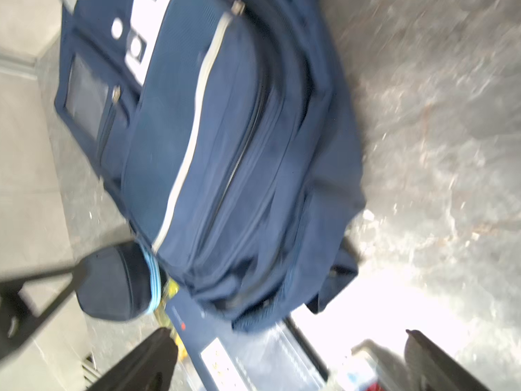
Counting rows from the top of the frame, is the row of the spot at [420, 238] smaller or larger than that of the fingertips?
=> smaller
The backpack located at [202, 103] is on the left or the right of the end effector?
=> left
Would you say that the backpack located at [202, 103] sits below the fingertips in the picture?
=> no
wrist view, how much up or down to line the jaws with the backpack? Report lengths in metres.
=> up by 0.072 metres
